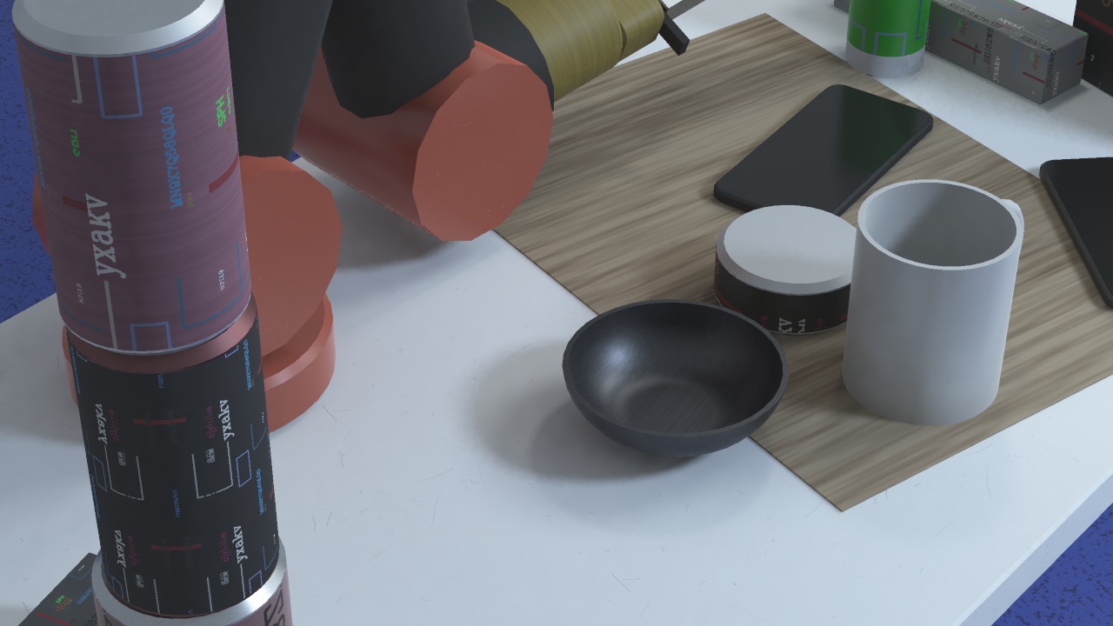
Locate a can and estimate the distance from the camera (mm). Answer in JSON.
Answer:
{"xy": [787, 269], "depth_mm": 1182}

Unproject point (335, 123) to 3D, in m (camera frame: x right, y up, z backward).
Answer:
(-0.123, 0.106, -1.210)

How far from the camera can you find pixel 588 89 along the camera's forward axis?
4.612ft

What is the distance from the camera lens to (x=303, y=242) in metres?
1.091

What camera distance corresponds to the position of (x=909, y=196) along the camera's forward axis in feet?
3.736

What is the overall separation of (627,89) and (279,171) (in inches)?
15.69

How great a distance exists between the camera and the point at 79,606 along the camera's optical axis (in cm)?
97.0

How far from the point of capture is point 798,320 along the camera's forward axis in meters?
1.180

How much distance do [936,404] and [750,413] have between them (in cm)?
9.6

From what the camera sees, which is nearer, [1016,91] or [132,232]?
[132,232]

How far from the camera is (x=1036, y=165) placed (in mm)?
1336

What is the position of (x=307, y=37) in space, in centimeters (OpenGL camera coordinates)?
(-12.1, 13.4, -105.9)

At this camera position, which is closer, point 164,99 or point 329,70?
point 164,99

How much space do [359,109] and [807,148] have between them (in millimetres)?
298

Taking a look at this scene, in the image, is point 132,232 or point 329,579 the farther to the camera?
point 329,579

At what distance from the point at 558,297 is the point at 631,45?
17.0 cm

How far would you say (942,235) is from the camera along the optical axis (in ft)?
3.783

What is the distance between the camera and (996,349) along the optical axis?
1.118m
